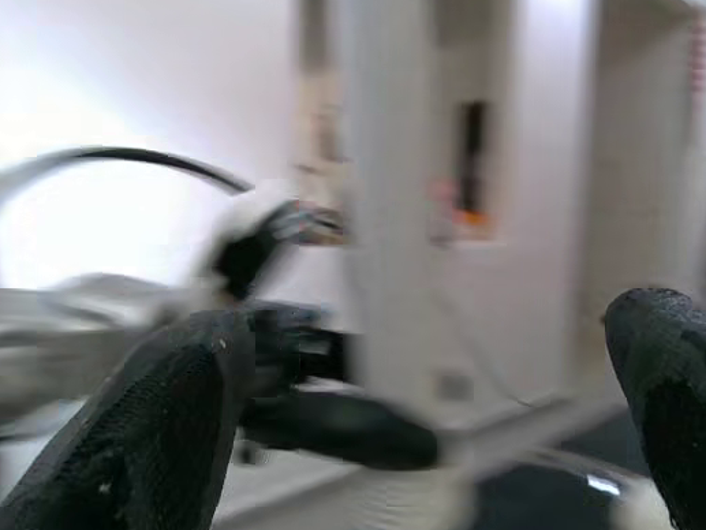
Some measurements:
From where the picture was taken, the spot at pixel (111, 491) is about 6.3 cm away.
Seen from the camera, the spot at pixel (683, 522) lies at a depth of 7.0 cm.
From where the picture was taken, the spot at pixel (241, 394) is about 9.0 cm away.
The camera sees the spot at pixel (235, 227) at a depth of 24.4 cm.
